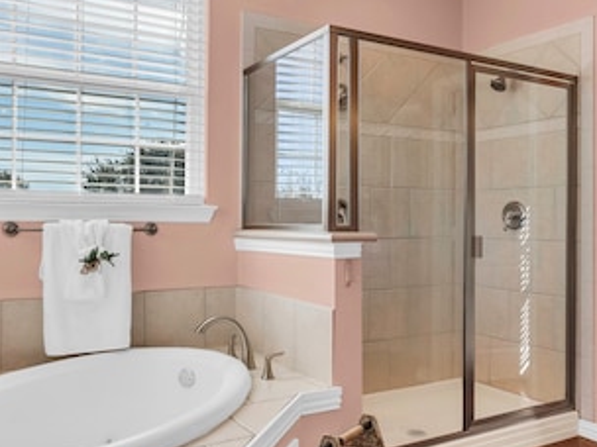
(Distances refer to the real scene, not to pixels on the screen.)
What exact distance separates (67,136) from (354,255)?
1.36 metres

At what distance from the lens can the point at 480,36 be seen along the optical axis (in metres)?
3.88

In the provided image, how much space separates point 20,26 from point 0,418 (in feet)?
5.21

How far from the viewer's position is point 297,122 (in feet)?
9.03

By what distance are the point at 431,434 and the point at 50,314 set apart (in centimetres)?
178

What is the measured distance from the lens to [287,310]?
266 centimetres

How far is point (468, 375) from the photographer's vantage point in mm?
3028

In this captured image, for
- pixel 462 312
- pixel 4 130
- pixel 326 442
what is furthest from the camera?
pixel 462 312

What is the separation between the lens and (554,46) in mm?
3422

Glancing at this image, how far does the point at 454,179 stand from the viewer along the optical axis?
3156 millimetres

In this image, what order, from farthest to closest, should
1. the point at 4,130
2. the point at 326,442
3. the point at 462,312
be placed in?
the point at 462,312 > the point at 4,130 > the point at 326,442

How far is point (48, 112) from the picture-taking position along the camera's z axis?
2.66 metres

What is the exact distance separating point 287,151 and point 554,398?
1.95m

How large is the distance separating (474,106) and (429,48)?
1.36 feet

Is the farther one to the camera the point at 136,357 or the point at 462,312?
the point at 462,312

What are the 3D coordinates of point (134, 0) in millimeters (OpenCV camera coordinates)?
(-757, -1029, 2860)

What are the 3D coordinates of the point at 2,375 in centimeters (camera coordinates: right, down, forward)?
(-111, 57, 231)

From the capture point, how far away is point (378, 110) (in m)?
2.97

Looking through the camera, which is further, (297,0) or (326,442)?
(297,0)

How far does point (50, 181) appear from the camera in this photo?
266 cm

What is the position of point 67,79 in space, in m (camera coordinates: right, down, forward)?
(-1.01, -0.63, 2.70)

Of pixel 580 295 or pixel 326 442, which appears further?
pixel 580 295

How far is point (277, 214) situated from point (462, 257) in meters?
0.98
